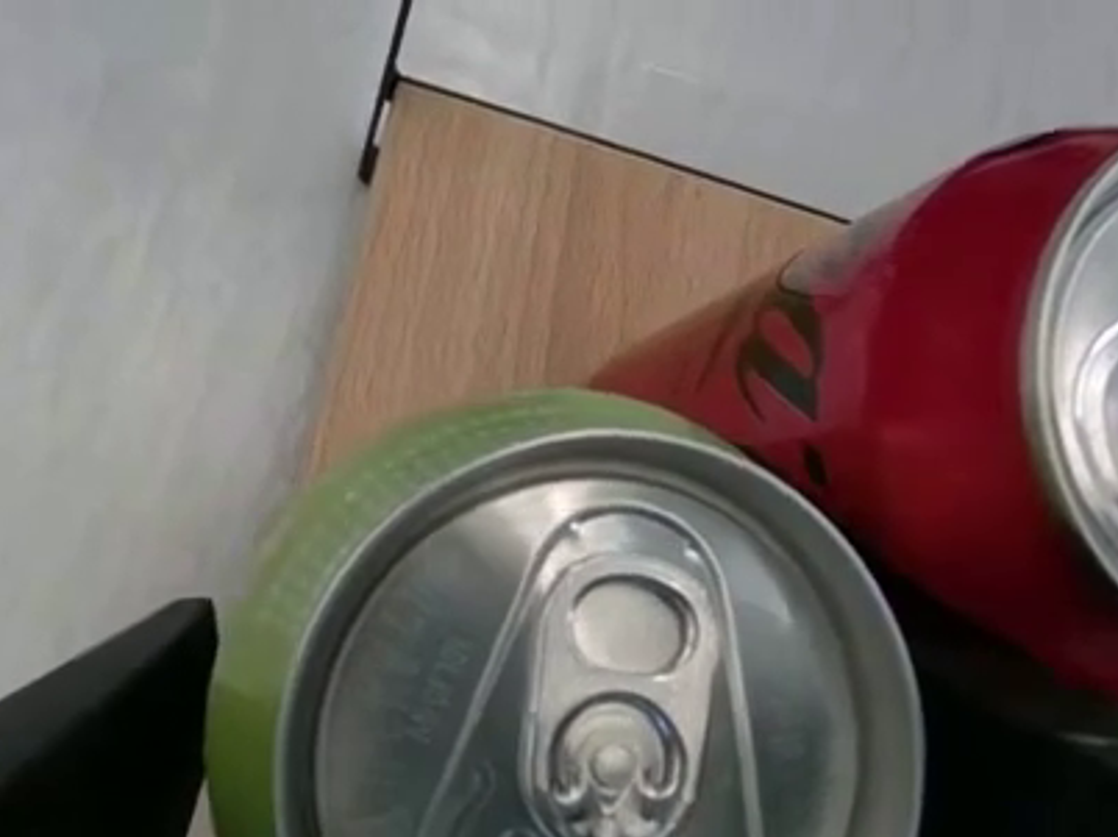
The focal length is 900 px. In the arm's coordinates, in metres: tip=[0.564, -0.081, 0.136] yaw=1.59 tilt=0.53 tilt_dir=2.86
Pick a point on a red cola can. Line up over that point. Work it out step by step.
Red cola can: pixel (988, 393)
Where the gripper would land: (517, 657)
Offset right in the picture ≈ 0.039 m
Offset up in the picture ≈ 0.026 m
Picture right, in the arm's axes = (cos(yaw), sin(yaw)) = (cos(1.59), sin(1.59)) = (-0.019, 1.000)
Picture up, in the arm's axes = (-sin(yaw), cos(yaw)) = (-1.000, -0.019)
Move = offset right × picture right + offset up × picture up = 0.039 × (-0.019, 1.000) + 0.026 × (-1.000, -0.019) = (-0.027, 0.039) m
New position = tip + move = (0.564, -0.081) + (-0.027, 0.039) = (0.537, -0.042) m
Distance to move = √((-0.027)² + 0.039²) = 0.047 m
Lined up to begin with (within 0.02 m)? 0.047 ≥ 0.02, so no
